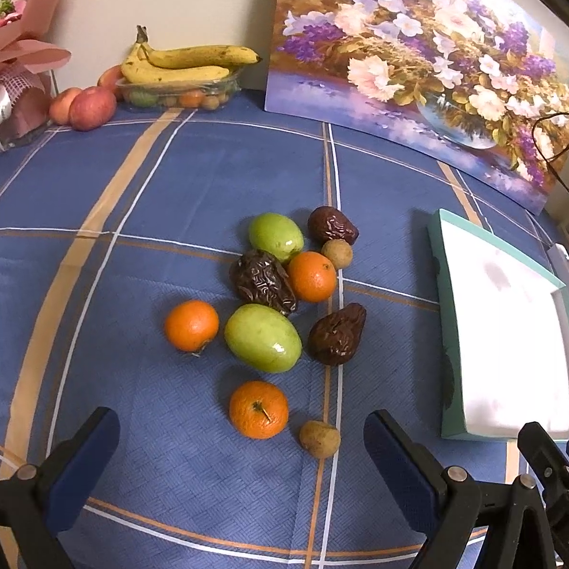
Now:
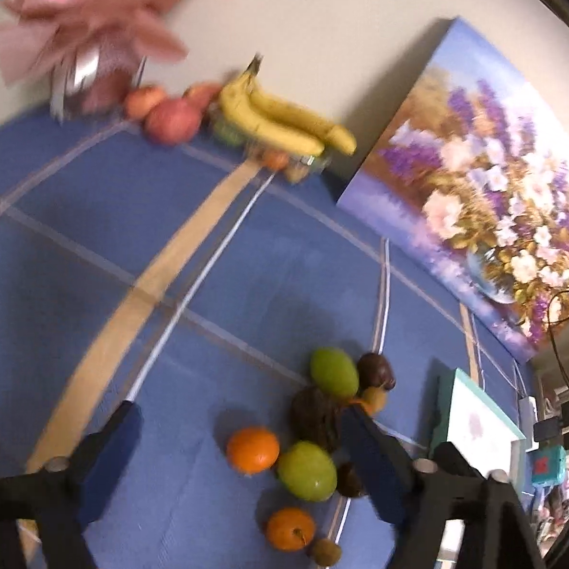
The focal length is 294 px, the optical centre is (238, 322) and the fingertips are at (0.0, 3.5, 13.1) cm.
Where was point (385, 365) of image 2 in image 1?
[335, 215]
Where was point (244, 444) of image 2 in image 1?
[176, 319]
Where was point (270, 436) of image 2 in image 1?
[203, 305]
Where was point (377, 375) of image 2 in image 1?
[327, 226]
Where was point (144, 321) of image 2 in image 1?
[87, 255]
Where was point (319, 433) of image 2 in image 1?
[265, 293]
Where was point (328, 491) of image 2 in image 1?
[294, 354]
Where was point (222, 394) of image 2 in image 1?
[161, 288]
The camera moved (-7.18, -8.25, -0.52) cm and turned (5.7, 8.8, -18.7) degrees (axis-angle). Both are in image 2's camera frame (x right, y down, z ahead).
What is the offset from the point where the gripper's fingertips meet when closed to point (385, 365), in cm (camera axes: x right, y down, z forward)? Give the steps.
Same point in image 1: (335, 215)
Lens distortion: too large to triangulate
Depth ≈ 25.1 cm
Right of the camera ≈ 13.8 cm
Down from the camera ≈ 4.0 cm
Offset = (right, down, depth) - fingertips = (13.8, 4.0, 25.1) - (0.0, 3.5, 13.1) = (13.8, 0.5, 12.0) cm
Is that point where the fingertips would close? no
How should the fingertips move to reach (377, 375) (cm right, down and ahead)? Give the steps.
Same point in image 1: (327, 226)
Lens distortion: too large to triangulate
Depth ≈ 24.8 cm
Right of the camera ≈ 12.8 cm
Down from the camera ≈ 4.8 cm
Offset = (right, down, depth) - fingertips = (12.8, 4.8, 24.8) - (0.0, 3.5, 13.1) = (12.8, 1.3, 11.7) cm
Is that point where the fingertips would close? no
